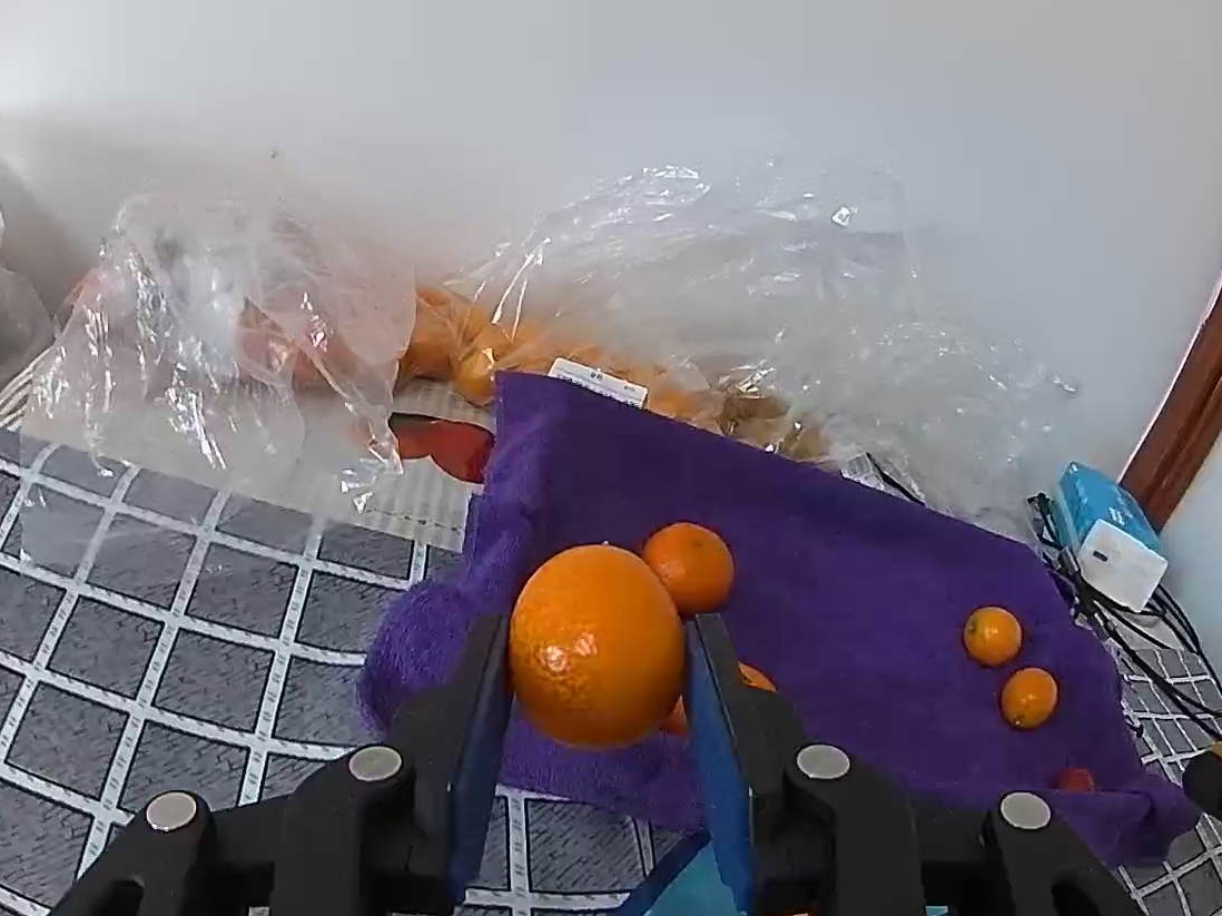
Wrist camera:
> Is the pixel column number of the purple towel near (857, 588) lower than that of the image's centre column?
no
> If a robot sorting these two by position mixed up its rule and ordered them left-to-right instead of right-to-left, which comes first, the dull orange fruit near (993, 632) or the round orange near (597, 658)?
the round orange
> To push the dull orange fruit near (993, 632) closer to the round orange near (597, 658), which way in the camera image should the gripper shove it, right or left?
left
